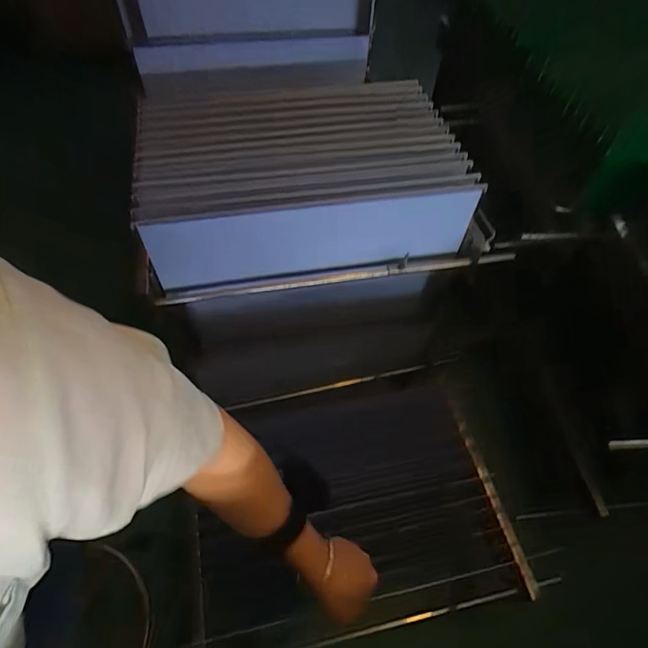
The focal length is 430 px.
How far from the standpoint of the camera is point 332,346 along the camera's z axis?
92.2cm

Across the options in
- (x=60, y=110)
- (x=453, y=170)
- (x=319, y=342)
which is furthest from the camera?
(x=60, y=110)

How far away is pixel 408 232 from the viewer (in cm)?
70.2

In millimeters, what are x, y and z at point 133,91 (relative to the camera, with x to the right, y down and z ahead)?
(-418, -510, 950)

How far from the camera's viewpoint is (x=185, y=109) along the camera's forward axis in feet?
2.50

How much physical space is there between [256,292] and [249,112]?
313 mm

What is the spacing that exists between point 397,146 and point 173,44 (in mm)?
514

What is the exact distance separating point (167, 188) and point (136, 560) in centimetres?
70.0

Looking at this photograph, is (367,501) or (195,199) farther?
(367,501)

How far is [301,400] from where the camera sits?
38.46 inches

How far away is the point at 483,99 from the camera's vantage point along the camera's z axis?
1052mm

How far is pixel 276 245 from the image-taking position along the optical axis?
67.7 centimetres

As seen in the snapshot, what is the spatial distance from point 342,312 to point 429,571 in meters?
0.46

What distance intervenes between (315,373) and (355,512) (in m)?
0.34

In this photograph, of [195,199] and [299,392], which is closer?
[195,199]

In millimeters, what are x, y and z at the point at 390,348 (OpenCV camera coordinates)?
(146, 53, 952)

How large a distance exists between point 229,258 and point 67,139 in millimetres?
1008

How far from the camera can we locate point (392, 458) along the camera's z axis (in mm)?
749

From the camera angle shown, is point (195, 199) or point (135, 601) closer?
point (195, 199)

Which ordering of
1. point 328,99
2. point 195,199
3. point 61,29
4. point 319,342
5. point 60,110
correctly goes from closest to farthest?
1. point 195,199
2. point 328,99
3. point 319,342
4. point 61,29
5. point 60,110

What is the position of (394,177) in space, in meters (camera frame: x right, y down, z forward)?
(0.109, -0.228, 0.673)

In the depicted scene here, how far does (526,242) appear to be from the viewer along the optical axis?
0.79 m

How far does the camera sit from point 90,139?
4.142 ft
